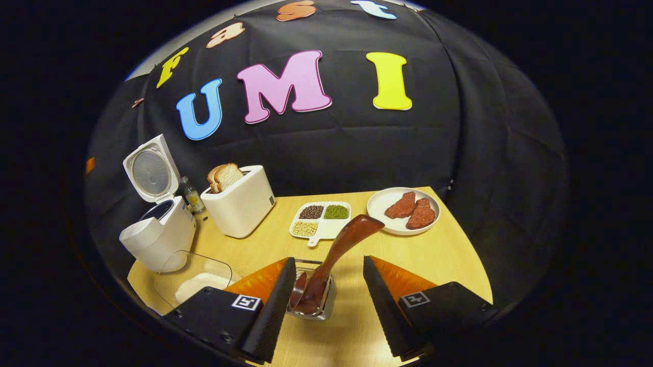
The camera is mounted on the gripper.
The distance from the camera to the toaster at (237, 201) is 0.38 m.
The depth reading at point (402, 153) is 0.60 m.
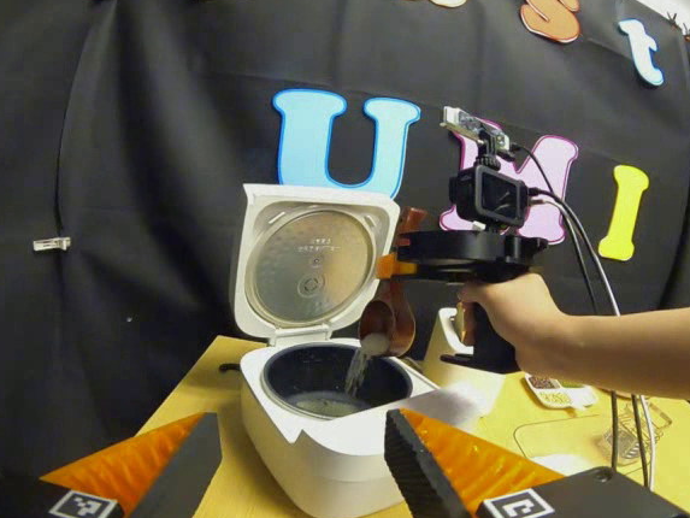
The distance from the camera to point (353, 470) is 0.33 m.
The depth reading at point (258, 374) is 0.49 m.
